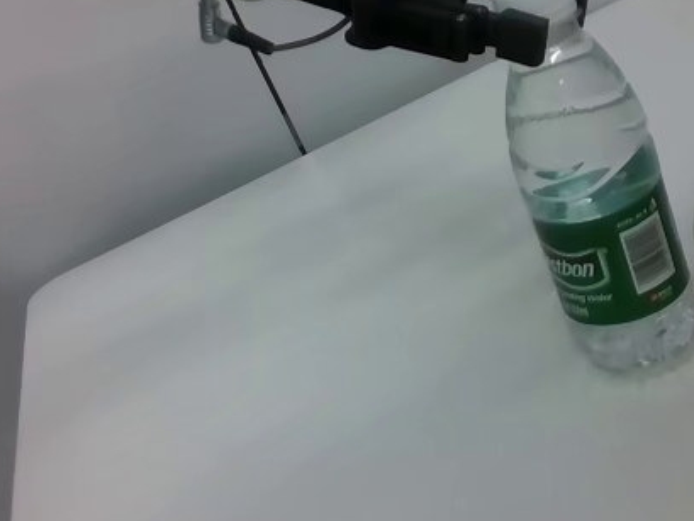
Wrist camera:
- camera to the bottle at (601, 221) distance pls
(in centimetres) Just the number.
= 41.1
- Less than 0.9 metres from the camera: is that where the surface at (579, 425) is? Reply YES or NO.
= YES
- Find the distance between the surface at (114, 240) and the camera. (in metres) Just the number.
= 0.881
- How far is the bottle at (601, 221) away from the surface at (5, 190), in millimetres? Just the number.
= 567
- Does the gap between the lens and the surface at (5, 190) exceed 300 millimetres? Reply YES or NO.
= YES
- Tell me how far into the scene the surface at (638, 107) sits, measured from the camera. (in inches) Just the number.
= 16.2
